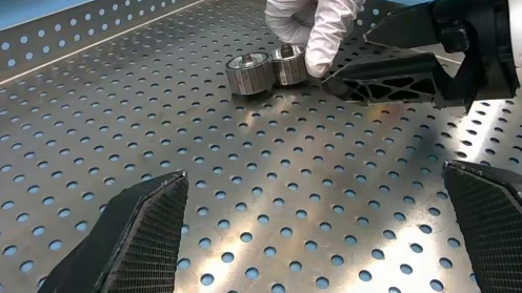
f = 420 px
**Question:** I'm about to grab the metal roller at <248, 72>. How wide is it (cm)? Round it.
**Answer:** 3 centimetres

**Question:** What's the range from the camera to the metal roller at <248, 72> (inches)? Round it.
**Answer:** 12 inches

